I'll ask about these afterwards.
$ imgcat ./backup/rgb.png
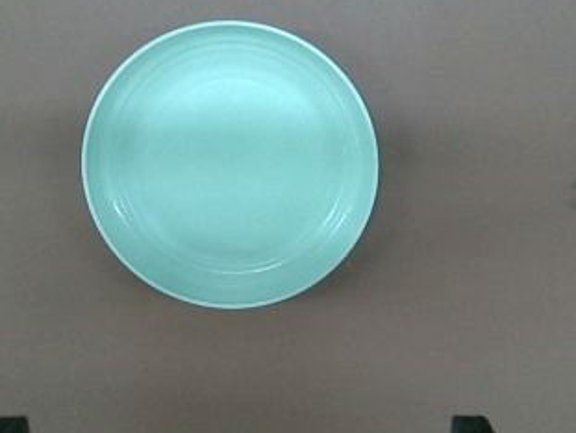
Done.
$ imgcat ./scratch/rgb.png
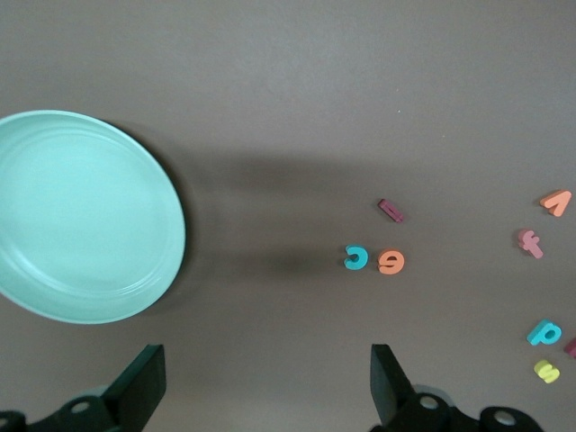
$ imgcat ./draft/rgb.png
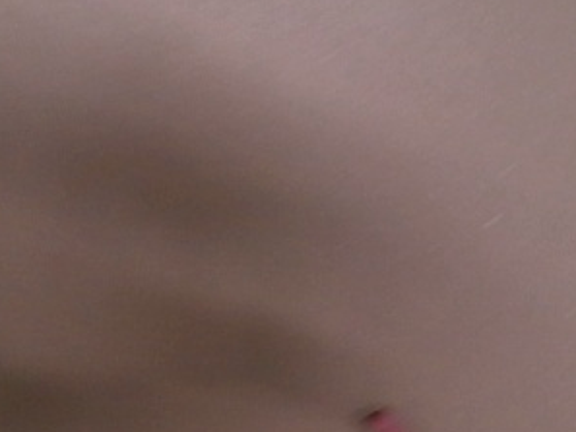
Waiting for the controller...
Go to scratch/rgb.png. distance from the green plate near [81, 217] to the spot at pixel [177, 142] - 11.7 cm.
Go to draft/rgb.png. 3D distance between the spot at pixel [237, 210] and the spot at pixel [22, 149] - 7.5 cm.
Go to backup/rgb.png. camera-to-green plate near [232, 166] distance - 50.0 cm.
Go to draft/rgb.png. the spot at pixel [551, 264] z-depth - 27.8 cm.
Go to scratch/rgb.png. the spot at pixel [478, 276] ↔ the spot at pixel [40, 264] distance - 43.8 cm.
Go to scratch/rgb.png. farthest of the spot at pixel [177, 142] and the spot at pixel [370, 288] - The spot at pixel [370, 288].
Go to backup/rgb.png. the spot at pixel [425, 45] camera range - 48.2 cm.
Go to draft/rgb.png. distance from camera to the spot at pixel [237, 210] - 26.0 cm.
